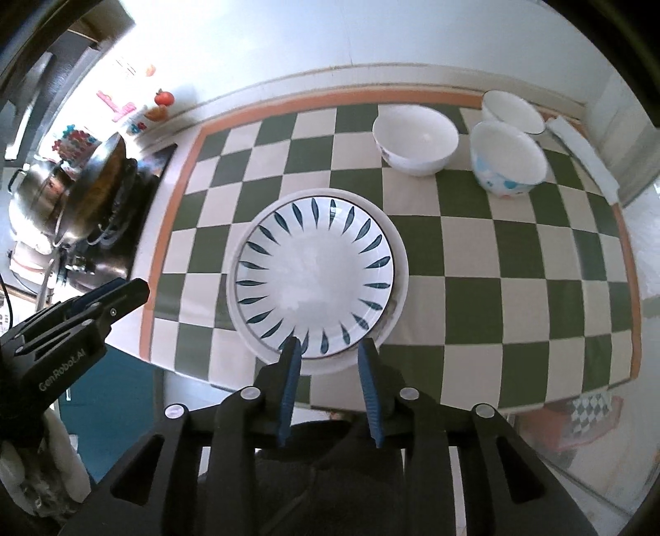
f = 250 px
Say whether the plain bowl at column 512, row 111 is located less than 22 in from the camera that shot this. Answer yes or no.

yes

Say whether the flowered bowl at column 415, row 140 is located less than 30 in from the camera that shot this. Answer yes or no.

yes

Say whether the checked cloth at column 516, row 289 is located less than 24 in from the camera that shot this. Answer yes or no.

yes

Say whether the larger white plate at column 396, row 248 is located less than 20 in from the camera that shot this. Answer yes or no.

yes

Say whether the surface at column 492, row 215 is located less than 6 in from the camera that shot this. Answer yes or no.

no

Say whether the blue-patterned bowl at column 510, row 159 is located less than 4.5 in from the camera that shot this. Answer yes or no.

no

